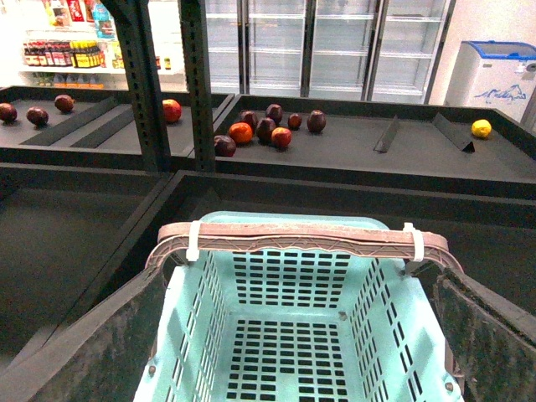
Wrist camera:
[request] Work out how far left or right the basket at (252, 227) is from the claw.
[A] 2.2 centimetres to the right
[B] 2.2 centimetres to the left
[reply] B
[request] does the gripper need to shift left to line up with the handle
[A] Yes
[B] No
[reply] B
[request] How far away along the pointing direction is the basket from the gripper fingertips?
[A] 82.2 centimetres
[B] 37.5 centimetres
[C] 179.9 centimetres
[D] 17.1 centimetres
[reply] D
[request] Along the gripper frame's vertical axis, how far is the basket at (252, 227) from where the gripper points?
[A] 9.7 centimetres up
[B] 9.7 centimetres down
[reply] B
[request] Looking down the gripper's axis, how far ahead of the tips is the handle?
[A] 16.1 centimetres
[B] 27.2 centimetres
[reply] A
